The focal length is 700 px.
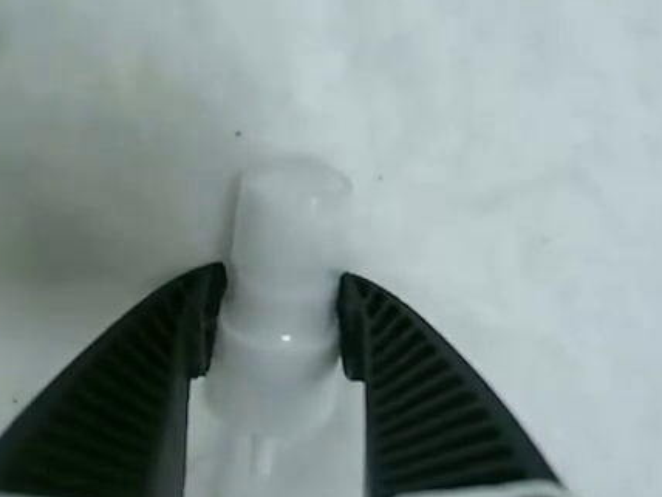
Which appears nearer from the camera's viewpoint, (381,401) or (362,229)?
(381,401)

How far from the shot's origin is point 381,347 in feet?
0.375

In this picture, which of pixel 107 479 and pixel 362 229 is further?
pixel 362 229

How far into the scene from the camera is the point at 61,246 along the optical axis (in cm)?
14.8

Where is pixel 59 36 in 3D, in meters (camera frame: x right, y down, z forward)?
(-0.051, -0.040, 0.129)

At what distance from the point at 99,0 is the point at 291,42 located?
36mm

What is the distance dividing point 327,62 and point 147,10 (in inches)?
1.40

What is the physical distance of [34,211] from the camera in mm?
144

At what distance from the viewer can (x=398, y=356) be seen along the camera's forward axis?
0.112 m

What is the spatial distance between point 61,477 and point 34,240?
0.237 ft

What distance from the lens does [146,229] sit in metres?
0.147

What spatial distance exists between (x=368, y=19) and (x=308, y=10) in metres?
0.012

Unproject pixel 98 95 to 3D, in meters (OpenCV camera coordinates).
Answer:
(-0.046, -0.030, 0.135)

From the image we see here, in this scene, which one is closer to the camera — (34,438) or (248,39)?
(34,438)

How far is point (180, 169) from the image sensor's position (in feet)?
0.469

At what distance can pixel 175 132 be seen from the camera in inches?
5.50

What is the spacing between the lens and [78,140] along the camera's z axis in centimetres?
13.8

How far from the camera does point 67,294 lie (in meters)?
0.153

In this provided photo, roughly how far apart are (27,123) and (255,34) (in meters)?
0.049

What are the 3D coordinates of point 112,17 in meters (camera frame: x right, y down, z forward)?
(-0.041, -0.043, 0.129)
